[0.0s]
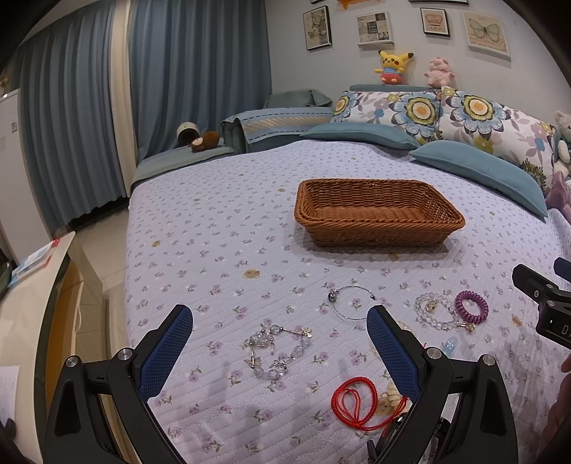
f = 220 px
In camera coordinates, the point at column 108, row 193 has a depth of 162.3 cm.
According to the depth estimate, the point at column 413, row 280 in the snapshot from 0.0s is 26.3 cm from the camera.
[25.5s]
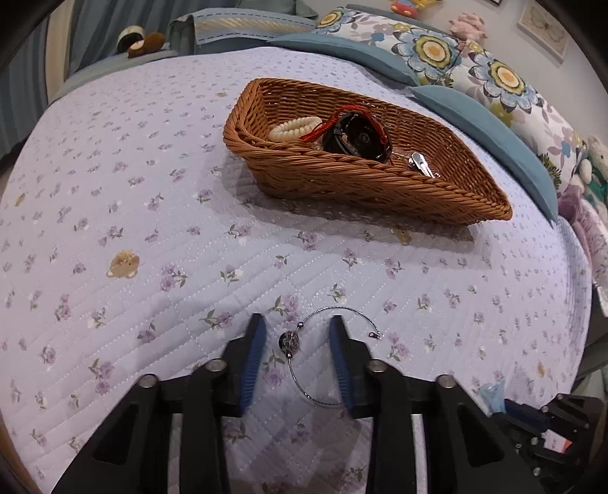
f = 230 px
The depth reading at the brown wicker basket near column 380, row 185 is 14.5 cm.
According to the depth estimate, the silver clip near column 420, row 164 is 20.4 cm from the camera.
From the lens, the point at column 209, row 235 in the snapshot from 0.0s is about 38.7 cm away.
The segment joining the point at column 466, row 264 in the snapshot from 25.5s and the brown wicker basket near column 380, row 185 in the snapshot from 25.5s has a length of 13.4 cm.
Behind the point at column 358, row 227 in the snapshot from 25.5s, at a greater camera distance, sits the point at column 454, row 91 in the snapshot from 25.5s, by 31.7 cm.
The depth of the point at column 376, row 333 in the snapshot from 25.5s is 13.2 cm.
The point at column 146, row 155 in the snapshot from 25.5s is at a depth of 17.7 cm.
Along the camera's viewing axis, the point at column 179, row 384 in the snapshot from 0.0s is 16.0 cm out.
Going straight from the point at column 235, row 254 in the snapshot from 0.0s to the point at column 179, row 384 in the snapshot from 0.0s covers 21.1 cm.
